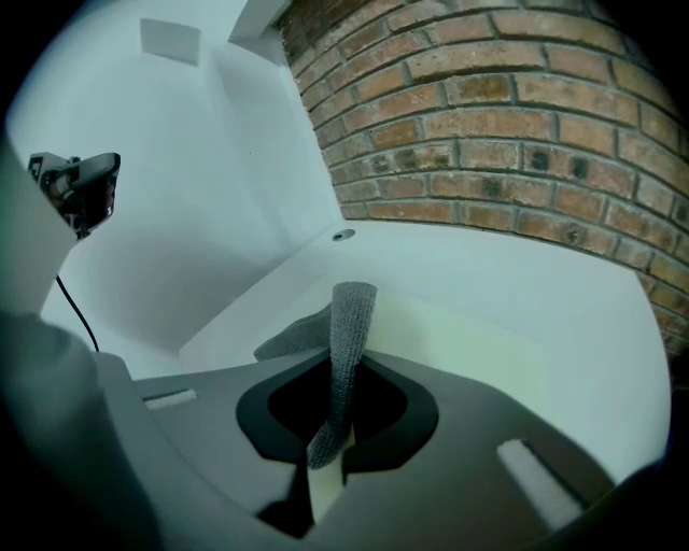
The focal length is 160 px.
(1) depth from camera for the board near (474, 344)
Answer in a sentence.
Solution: I'd say 5.6 inches.
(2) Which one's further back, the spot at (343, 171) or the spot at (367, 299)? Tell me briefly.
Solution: The spot at (343, 171), by depth.
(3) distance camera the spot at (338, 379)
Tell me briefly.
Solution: About 3.3 inches.
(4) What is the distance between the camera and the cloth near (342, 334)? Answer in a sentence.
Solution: It's roughly 3.5 inches from the lens.
